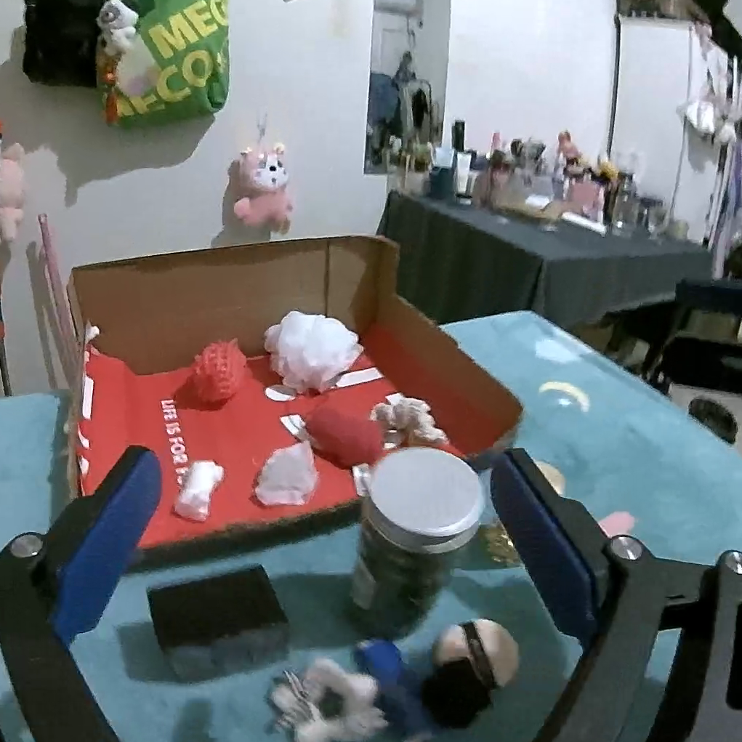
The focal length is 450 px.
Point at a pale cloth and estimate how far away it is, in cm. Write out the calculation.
Location: (288, 484)
Endpoints: (259, 474), (317, 472)
Span in pixels = √((317 - 259)² + (474 - 472)²) = 58 px
Real span ≈ 4.7 cm
Depth = focal length · real span / span in pixels = 450 · 4.7 / 58 = 36.5 cm
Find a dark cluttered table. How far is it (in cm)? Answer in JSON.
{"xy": [546, 259], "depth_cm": 86.8}
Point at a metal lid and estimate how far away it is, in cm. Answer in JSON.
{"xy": [422, 542], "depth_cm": 18.0}
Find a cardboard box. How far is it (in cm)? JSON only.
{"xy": [462, 368], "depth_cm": 42.0}
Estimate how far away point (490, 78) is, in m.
1.35
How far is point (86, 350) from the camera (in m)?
0.40
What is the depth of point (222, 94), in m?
1.00
